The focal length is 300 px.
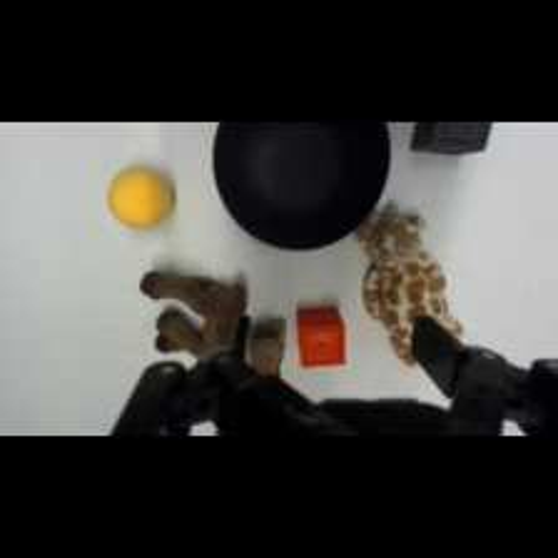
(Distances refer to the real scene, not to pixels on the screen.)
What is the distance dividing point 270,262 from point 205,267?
0.086 meters

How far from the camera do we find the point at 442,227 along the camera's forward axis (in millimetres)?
381

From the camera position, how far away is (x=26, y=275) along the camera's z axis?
40.6 centimetres

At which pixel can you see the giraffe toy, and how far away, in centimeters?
(407,285), 35.2 centimeters

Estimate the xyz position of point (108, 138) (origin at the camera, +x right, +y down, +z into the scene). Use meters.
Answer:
(-0.203, -0.172, 0.356)

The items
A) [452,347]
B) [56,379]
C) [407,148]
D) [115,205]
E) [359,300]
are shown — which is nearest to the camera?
[452,347]

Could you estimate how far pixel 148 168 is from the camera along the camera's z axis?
365mm

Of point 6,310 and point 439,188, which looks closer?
point 439,188

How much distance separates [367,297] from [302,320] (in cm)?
9.1

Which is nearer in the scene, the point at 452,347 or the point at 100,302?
the point at 452,347

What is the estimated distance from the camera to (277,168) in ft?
1.183

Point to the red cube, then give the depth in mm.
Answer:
(320, 337), 375 mm

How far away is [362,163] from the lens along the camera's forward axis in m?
0.333

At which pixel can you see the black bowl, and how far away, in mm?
[302,180], 364 mm

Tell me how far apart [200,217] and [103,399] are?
324mm

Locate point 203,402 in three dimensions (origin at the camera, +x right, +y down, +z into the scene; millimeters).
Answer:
(-27, 41, 104)

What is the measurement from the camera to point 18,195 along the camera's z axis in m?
0.377

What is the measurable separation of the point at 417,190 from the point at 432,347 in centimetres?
29.3

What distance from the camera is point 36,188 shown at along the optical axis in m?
0.374

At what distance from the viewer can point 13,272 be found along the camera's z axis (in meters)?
0.405
